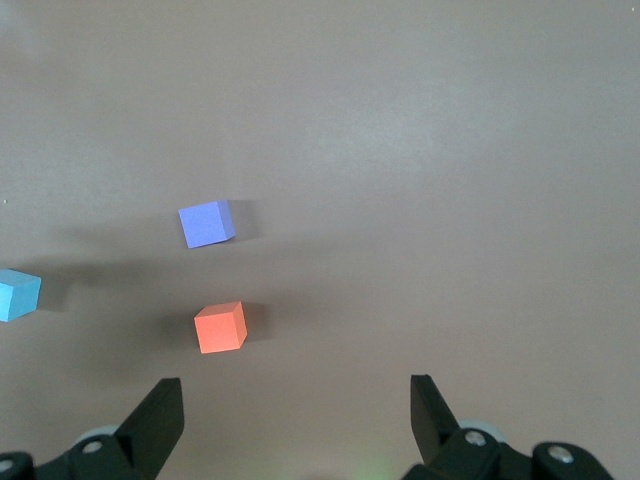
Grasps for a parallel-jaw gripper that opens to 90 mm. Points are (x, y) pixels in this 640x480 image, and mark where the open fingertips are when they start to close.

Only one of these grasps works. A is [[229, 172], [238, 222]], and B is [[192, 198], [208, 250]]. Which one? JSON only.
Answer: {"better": "B", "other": "slips"}

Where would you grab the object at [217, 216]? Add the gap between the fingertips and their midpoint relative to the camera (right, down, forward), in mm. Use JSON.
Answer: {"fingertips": [[204, 196], [216, 248]], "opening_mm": 84, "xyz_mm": [-174, -30, 603]}

